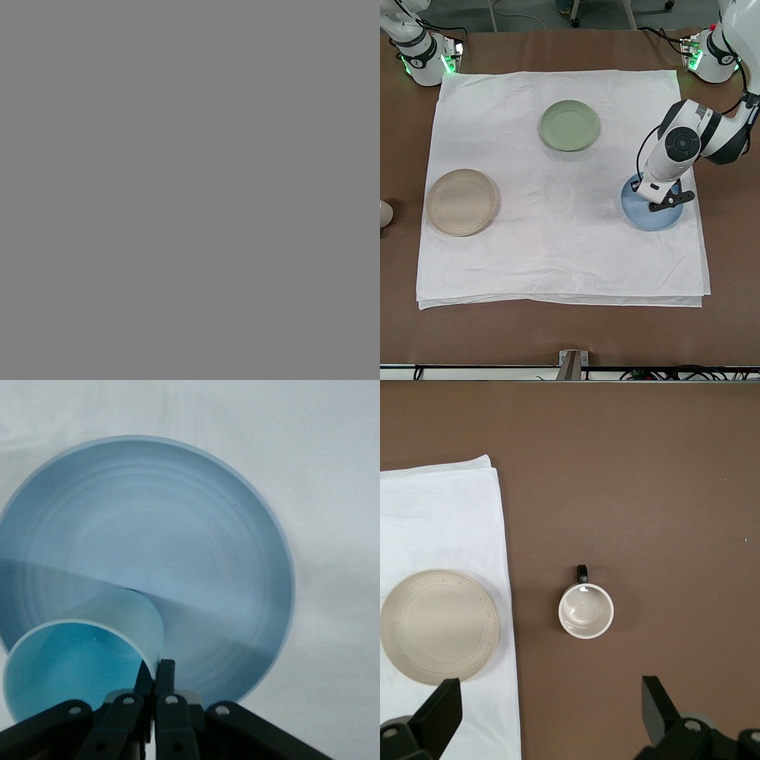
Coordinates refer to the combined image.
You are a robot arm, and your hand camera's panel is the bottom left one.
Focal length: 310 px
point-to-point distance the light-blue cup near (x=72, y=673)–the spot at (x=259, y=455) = 0.177 meters
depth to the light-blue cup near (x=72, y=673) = 0.179 meters
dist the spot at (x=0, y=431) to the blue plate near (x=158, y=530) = 0.119 meters
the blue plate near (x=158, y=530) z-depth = 0.202 meters
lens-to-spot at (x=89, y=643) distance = 0.203 meters
